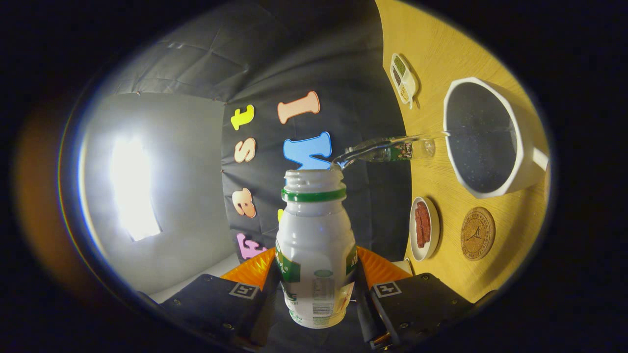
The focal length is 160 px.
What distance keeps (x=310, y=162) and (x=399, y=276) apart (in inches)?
29.91

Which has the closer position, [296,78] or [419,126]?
[419,126]

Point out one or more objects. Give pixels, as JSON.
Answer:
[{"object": "yellow wood-grain counter", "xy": [456, 54]}, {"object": "dark printed emblem", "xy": [477, 233]}]

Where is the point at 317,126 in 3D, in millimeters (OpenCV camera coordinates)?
(-5, -330, 777)

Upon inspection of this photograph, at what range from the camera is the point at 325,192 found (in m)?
0.090

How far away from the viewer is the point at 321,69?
670 mm

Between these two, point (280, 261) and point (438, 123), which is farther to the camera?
point (438, 123)

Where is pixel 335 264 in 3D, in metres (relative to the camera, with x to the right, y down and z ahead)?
(0.010, 0.057, 0.086)

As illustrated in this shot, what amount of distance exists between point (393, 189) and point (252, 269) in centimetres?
66.0

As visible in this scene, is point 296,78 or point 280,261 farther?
point 296,78

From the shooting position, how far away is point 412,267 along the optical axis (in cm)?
38.5

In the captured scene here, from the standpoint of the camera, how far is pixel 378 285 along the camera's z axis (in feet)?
0.215

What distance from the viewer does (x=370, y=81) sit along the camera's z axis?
0.629m

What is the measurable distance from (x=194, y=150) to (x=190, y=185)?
0.353 m

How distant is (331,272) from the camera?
85 millimetres

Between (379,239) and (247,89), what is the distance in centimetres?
131.8

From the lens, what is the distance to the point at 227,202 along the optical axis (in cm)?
113.3

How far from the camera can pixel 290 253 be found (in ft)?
0.289
